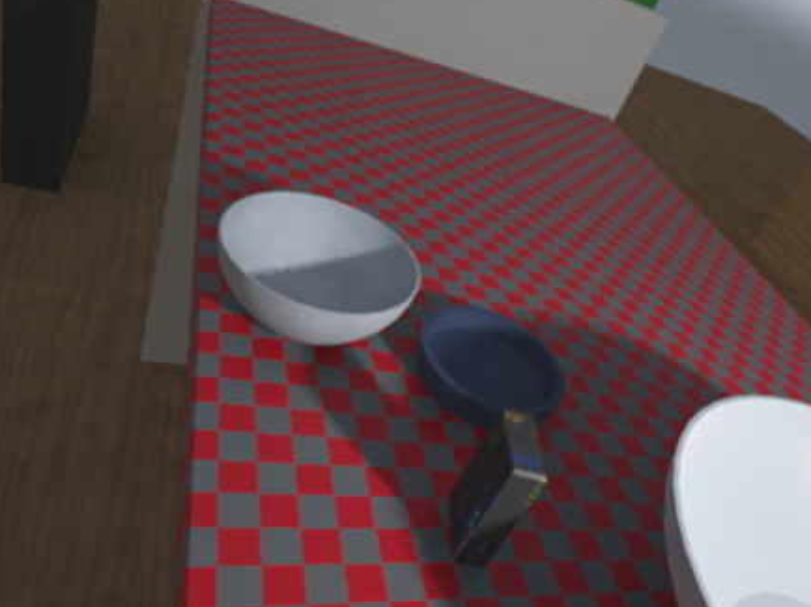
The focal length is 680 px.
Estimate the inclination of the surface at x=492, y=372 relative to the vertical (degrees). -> 90°.
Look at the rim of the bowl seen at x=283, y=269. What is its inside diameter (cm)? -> 11 cm.
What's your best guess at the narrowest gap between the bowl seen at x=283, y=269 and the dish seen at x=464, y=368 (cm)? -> 2 cm.
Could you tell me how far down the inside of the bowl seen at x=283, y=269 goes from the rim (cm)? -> 4 cm.
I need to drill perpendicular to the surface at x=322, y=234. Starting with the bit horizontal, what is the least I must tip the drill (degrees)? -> 29°.
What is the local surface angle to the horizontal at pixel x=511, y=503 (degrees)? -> 90°.
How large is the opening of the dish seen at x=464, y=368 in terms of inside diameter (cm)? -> 9 cm.
